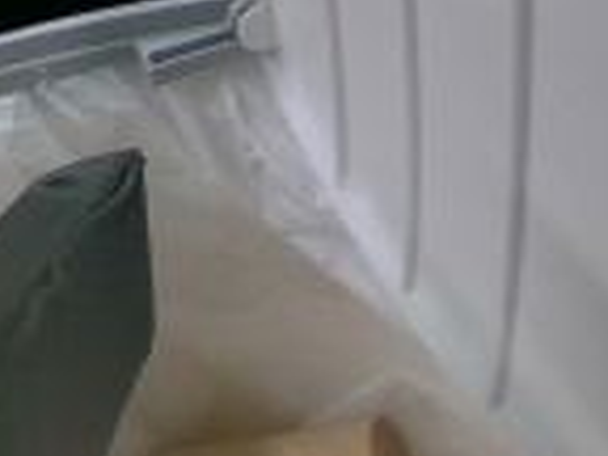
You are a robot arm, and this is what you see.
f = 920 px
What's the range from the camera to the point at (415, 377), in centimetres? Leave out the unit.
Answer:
28.9
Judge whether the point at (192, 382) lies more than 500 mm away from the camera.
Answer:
No
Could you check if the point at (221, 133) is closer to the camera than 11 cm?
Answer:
No
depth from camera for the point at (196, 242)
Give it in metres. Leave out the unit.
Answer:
0.263
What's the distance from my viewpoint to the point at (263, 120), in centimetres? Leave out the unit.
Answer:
23.0
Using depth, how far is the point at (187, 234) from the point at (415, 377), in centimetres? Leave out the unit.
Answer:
8.6
